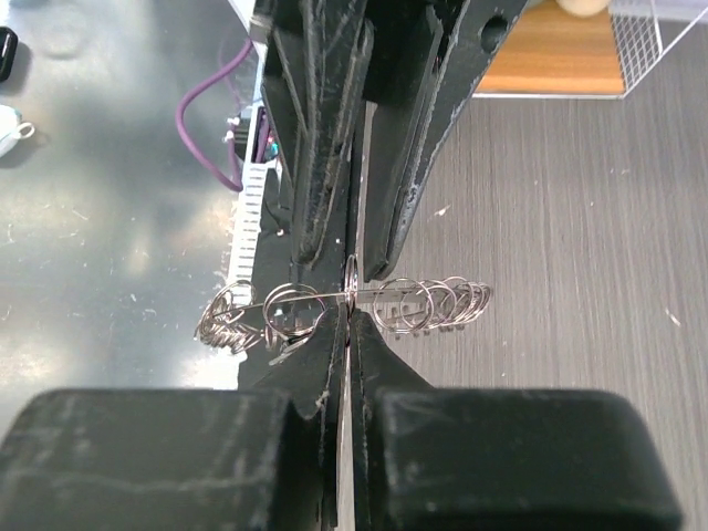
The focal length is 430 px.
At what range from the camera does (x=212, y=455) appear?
31mm

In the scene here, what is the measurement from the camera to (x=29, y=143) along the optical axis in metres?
0.514

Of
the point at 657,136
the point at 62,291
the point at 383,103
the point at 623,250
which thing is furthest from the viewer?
the point at 657,136

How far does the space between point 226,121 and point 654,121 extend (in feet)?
1.815

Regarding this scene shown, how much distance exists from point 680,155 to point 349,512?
58.8cm

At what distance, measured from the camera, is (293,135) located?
159mm

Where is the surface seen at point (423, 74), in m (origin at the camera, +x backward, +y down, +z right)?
(-0.131, -0.058, 0.021)

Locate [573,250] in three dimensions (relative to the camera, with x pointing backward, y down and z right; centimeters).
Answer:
(-51.1, -1.7, 25.8)

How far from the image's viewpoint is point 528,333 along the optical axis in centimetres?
48.4

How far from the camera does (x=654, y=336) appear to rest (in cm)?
49.0

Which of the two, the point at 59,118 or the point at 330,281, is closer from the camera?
the point at 330,281

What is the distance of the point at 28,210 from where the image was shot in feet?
1.618

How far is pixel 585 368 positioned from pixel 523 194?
8.41 inches

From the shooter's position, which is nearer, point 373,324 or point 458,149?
point 373,324

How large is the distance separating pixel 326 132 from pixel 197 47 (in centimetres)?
53.9

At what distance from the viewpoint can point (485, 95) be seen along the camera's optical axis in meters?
0.557

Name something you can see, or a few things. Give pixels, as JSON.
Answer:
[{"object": "keyring", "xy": [352, 290]}]

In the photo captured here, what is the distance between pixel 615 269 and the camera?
508mm
